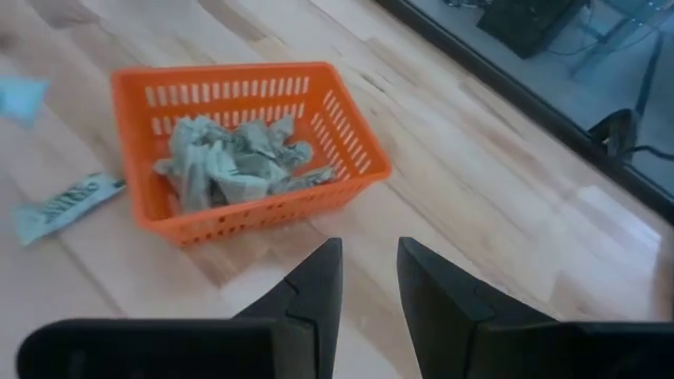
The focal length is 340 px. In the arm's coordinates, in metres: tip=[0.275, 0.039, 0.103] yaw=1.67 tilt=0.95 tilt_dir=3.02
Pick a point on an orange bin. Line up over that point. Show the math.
Orange bin: at (233, 94)
Going straight down, the gripper lands at: (293, 325)
Gap right in the image ~ -0.063 m
Gap up in the image ~ 0.153 m
Image right, in the arm's axes = (cos(yaw), sin(yaw)) = (cos(1.67), sin(1.67)) = (-0.099, 0.995)
Image up, in the arm's axes = (-sin(yaw), cos(yaw)) = (-0.995, -0.099)
Move = gap right * image right + gap up * image up = -0.063 * (-0.099, 0.995) + 0.153 * (-0.995, -0.099) = (-0.146, -0.078) m
Target = tip + move = (0.275, 0.039) + (-0.146, -0.078) = (0.129, -0.039) m
Length of the move = sqrt((-0.146)**2 + (-0.078)**2) = 0.166 m
Already lined up (within 0.02 m)? 0.166 >= 0.02, so no
